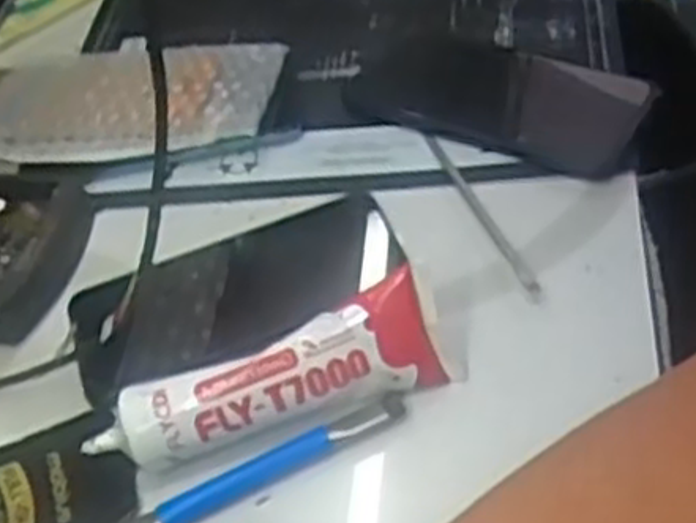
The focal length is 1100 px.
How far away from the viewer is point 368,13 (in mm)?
717

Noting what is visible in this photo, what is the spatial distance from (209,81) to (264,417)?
24.5 cm

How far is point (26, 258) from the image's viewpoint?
0.56 meters

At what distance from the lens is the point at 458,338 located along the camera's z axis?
0.49 m

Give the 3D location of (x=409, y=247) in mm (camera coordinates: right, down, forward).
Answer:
(31, -7, 548)

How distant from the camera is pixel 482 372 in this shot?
486 mm

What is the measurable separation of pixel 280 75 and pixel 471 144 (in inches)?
5.40

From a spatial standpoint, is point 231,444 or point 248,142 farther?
point 248,142

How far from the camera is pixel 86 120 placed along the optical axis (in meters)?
0.63

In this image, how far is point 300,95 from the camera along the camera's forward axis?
0.65m

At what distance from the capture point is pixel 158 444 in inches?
18.05

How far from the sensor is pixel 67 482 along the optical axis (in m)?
0.48

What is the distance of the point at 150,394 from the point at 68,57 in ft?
1.02

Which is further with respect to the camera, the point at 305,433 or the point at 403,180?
the point at 403,180

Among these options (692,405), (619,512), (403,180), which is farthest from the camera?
(403,180)

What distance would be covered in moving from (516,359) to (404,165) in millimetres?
148

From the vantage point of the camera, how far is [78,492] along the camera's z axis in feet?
1.57

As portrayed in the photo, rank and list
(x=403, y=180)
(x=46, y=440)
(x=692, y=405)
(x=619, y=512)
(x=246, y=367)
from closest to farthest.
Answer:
1. (x=619, y=512)
2. (x=692, y=405)
3. (x=246, y=367)
4. (x=46, y=440)
5. (x=403, y=180)

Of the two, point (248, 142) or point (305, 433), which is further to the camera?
point (248, 142)

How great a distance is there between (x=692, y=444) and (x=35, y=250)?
0.34 meters

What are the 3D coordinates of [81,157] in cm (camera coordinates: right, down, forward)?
(-14.6, -5.8, 61.9)

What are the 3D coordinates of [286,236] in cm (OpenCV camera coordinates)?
(-3.2, -1.3, 57.7)

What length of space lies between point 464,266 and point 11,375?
0.22 metres
